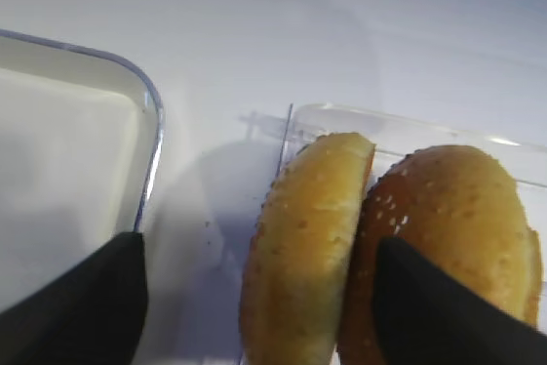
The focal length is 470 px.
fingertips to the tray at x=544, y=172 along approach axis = 101 mm
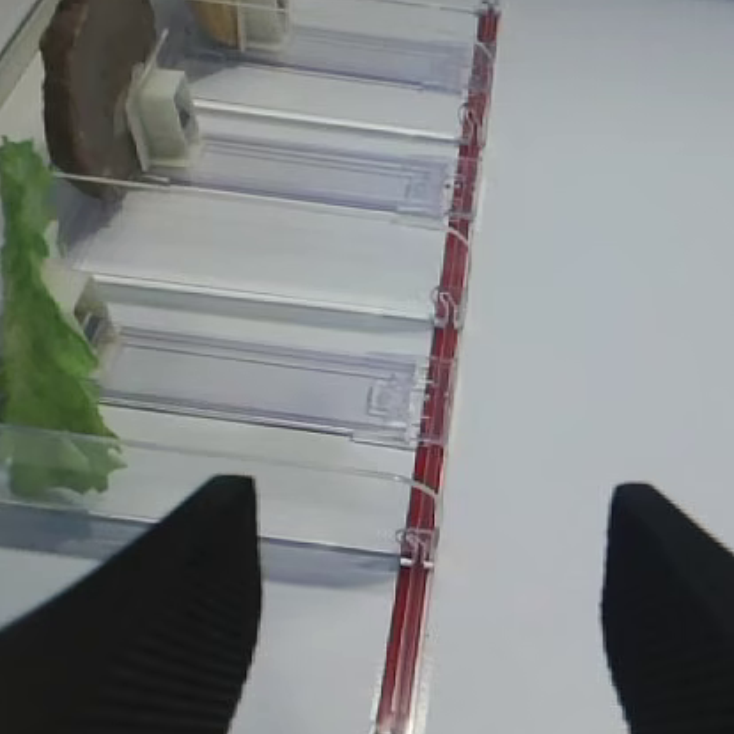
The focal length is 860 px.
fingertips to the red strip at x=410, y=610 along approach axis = 130 mm
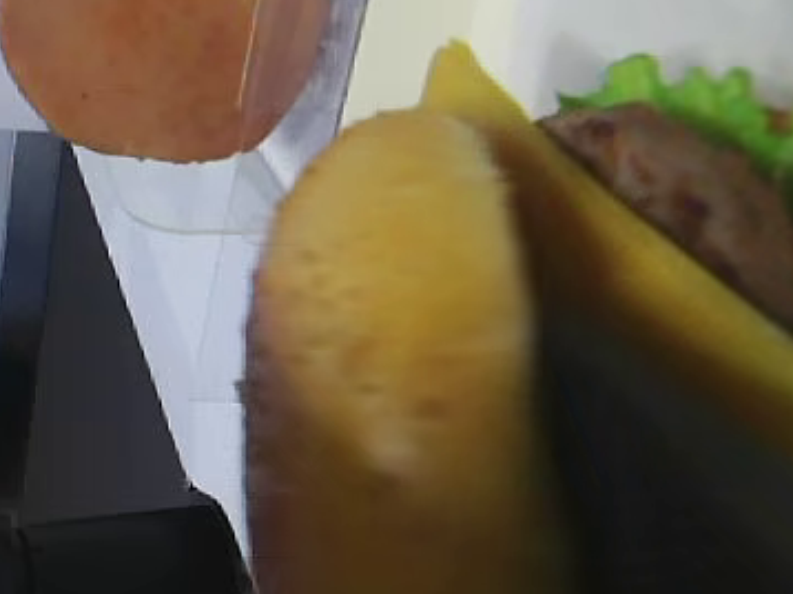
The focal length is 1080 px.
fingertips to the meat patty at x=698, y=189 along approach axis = 14 mm
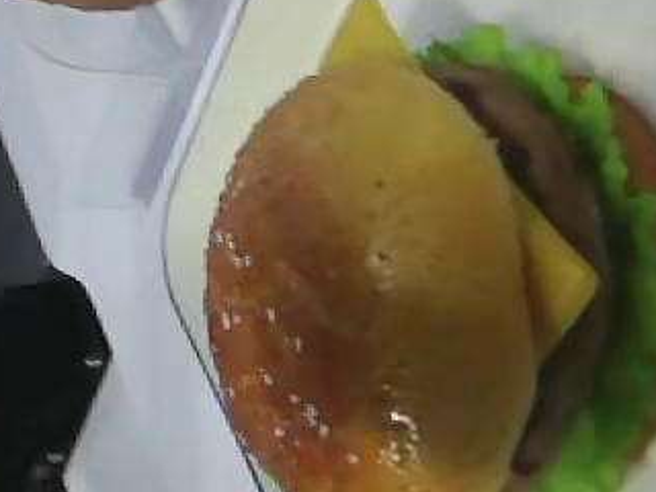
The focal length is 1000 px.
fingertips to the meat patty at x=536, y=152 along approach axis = 66 mm
